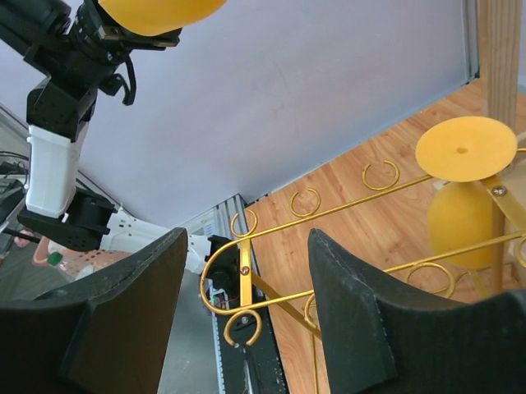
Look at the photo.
### How far forward, along the gripper's axis, is the thin yellow foot disc from the tips of the jaws?
129 mm

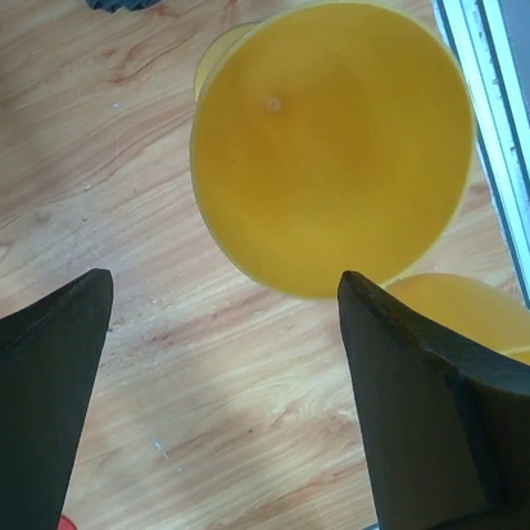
### How far forward, along the gripper's axis, is the yellow cup at (333, 131) from the tips of the jaws?
79 mm

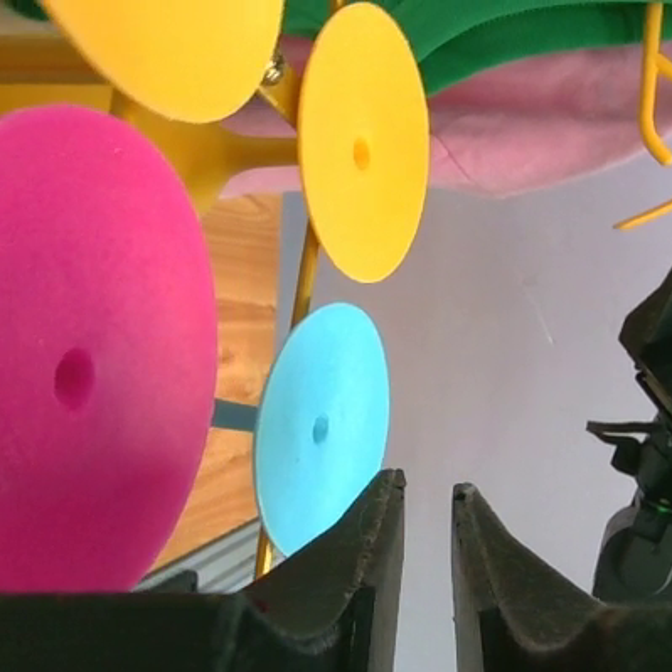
### How far forward, along the gripper's axis, is the pink garment at (536, 122) from the tips of the jaws?
239 mm

